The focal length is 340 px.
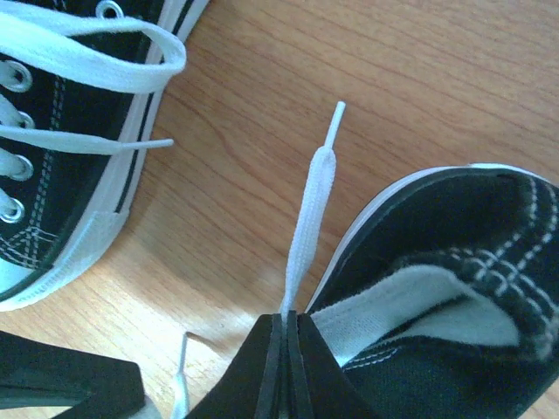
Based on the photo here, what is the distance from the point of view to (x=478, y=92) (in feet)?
0.343

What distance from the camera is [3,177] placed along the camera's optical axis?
126 millimetres

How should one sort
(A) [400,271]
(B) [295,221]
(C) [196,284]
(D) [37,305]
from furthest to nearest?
(D) [37,305] → (C) [196,284] → (B) [295,221] → (A) [400,271]

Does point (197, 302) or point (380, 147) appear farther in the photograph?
point (197, 302)

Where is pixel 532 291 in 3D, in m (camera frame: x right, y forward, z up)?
(0.065, 0.087, -0.021)

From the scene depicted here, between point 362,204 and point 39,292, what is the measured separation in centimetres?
14.6

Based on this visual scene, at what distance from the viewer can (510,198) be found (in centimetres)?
9.5

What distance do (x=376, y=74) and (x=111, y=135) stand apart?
9.5 centimetres

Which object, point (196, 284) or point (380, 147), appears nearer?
point (380, 147)

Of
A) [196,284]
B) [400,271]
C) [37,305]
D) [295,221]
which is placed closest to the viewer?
[400,271]

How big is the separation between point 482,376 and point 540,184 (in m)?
0.063

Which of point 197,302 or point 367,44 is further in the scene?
point 197,302

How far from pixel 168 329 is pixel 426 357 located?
114 mm

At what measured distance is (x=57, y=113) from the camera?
0.392 ft

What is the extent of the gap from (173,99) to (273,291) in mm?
90

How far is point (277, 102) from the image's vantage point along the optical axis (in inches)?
4.99

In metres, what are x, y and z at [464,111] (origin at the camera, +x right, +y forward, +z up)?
(0.058, 0.107, 0.031)

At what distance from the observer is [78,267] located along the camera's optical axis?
15.3 centimetres

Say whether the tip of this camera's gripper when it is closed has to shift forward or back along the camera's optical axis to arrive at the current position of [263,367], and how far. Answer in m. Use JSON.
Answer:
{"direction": "back", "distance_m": 0.031}

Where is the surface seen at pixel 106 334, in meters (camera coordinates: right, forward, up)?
(-0.090, 0.177, -0.066)

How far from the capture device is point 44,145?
0.375 feet

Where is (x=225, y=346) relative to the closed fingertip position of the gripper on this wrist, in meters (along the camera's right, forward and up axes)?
(-0.025, 0.057, -0.028)

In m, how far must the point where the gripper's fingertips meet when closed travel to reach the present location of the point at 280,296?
0.044

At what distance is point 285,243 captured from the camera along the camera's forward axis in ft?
0.442

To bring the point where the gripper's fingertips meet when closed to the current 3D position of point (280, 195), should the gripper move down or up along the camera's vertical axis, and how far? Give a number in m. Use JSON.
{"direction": "up", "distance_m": 0.039}

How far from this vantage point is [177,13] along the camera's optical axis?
11.7 centimetres

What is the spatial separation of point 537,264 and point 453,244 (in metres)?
0.021
